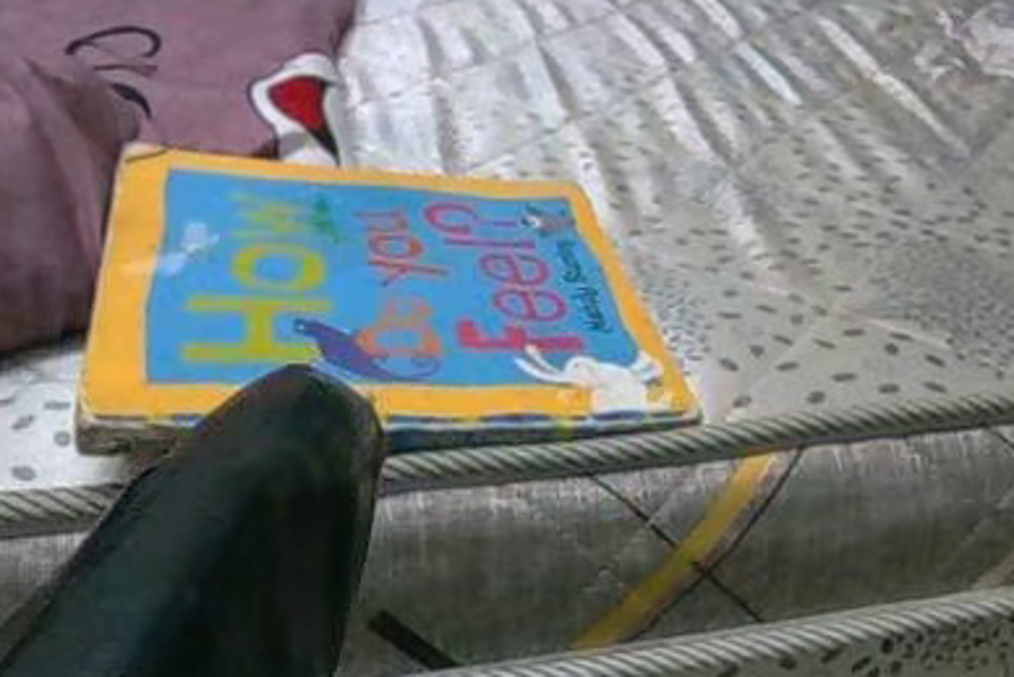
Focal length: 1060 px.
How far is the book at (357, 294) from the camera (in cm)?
38.0
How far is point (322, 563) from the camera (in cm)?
8.4
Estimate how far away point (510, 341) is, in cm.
37.9
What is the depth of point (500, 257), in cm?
42.7
